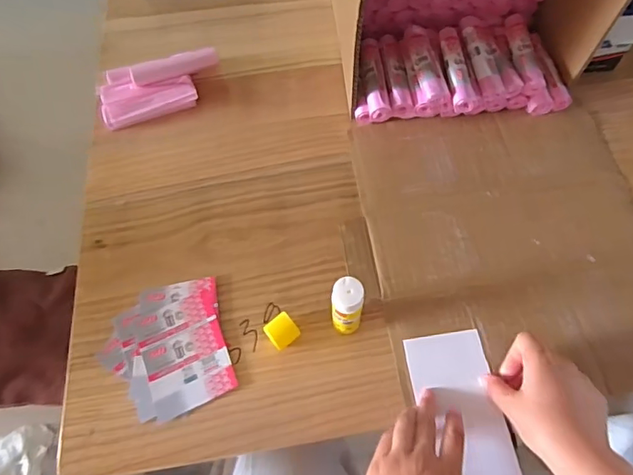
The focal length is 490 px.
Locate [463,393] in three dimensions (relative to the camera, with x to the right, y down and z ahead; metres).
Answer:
(0.147, 0.153, 0.509)

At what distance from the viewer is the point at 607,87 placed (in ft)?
2.235

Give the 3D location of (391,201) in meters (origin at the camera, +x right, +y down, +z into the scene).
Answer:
(0.091, -0.046, 0.591)

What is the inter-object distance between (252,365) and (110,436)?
151 millimetres

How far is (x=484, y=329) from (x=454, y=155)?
221 mm

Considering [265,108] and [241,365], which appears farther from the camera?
[265,108]

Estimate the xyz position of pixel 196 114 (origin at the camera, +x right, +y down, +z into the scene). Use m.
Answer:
(-0.168, -0.174, 0.672)

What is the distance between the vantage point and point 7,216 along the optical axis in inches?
27.23

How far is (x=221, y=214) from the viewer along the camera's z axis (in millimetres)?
603

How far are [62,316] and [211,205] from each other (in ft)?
0.724

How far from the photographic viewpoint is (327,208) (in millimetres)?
601

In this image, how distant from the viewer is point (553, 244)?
0.576 meters

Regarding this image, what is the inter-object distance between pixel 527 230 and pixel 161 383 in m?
0.443

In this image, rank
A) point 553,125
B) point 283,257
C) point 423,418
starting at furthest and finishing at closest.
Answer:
point 553,125, point 283,257, point 423,418

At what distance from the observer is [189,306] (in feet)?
1.834

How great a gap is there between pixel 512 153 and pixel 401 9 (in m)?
0.241

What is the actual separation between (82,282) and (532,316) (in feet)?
1.632

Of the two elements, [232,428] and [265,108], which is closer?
[232,428]

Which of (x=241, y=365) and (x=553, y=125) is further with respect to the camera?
(x=553, y=125)

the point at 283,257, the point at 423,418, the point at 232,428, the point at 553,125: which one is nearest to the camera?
the point at 423,418

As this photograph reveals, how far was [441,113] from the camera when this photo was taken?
64.1 cm

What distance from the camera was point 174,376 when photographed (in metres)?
0.529

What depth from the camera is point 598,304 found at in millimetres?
544
